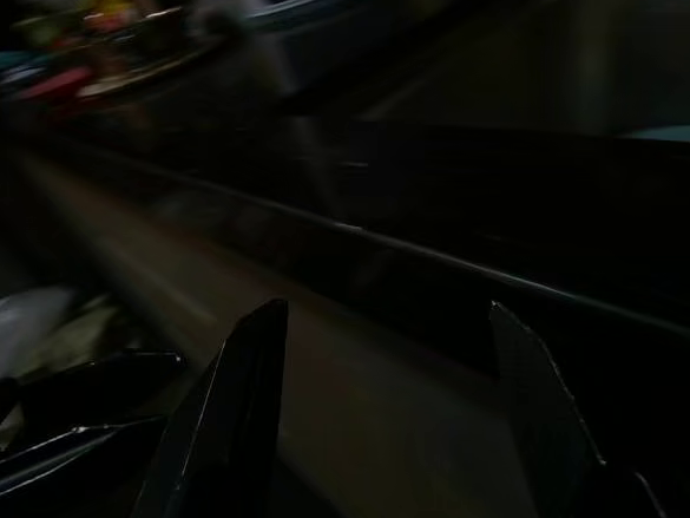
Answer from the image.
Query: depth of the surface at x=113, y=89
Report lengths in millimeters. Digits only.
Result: 597
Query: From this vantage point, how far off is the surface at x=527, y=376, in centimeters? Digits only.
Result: 8.8
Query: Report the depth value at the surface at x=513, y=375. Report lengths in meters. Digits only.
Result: 0.094
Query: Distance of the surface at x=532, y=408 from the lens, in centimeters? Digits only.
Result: 8.6
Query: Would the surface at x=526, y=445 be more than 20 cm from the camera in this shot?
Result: No
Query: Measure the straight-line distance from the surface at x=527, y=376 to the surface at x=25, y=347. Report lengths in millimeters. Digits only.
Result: 1154
